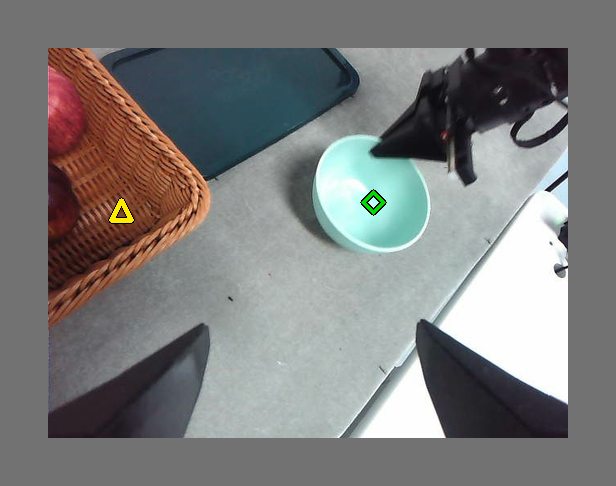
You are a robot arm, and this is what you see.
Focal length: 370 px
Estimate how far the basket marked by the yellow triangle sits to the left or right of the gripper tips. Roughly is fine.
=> left: 17 centimeters
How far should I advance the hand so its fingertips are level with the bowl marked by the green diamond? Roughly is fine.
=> 30 centimeters
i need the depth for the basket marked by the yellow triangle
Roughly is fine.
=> 32 centimeters
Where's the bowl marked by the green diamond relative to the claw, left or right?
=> right
